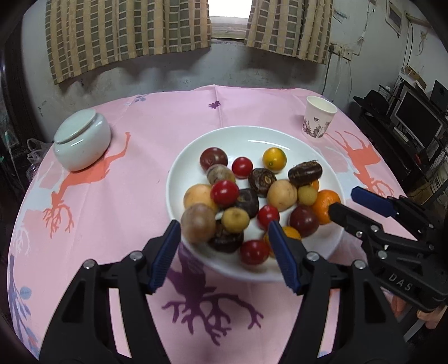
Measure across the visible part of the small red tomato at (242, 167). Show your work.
True size ≈ 2.8 cm
Edge pixels: (233, 162), (250, 172)
Size in pixels = sqrt((250 - 233)^2 + (172 - 162)^2) = 20 px
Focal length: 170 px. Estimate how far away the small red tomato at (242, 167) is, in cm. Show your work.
Distance = focal length * true size / size in pixels = 170 * 2.8 / 20 = 23.8 cm
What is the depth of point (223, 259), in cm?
17.0
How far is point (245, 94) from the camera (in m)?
0.437
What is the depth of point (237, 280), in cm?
17.0
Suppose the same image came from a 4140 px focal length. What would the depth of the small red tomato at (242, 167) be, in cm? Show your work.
Distance = focal length * true size / size in pixels = 4140 * 2.8 / 20 = 579.6 cm
